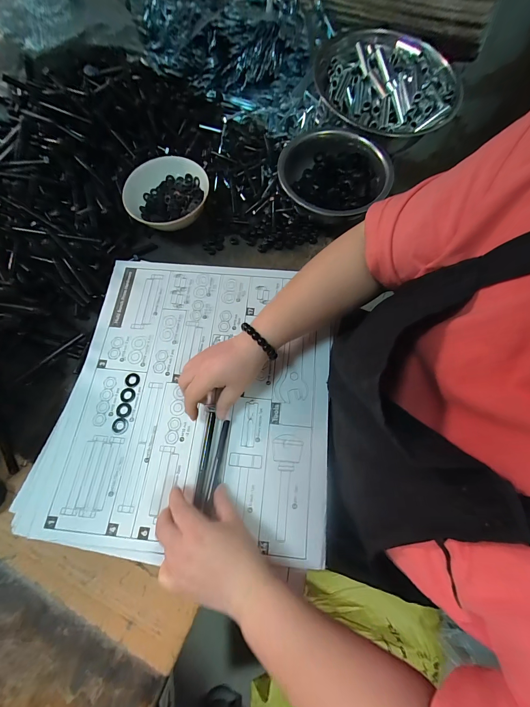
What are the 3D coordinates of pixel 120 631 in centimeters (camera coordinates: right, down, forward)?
(-15.9, 30.7, 32.2)

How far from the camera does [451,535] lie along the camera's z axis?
0.17 m

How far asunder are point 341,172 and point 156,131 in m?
0.33

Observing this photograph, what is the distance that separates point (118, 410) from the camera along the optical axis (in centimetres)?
38.3

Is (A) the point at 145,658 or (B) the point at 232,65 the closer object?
(A) the point at 145,658

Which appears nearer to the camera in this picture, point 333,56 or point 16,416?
point 16,416

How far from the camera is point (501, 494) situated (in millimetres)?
161

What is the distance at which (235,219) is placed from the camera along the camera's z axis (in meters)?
0.50

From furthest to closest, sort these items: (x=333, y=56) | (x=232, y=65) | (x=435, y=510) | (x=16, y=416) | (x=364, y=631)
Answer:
(x=364, y=631)
(x=232, y=65)
(x=333, y=56)
(x=16, y=416)
(x=435, y=510)

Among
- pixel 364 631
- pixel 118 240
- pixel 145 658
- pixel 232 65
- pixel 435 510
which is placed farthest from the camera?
pixel 364 631

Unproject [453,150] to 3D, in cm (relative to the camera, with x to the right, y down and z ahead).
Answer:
(71.4, -76.8, 110.4)

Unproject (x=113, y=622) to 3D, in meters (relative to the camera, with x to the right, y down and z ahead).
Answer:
(-0.169, 0.299, 0.325)

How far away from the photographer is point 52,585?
339mm

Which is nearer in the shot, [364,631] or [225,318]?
[225,318]

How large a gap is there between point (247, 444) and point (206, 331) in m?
0.17

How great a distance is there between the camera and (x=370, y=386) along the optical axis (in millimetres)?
206

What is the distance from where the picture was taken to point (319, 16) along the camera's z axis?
2.070 ft

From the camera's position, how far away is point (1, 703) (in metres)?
0.31

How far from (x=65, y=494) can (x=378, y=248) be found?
453 mm

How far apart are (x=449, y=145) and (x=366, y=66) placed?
0.78 m

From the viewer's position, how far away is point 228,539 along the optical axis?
0.905 feet

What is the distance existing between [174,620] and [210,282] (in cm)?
42.1
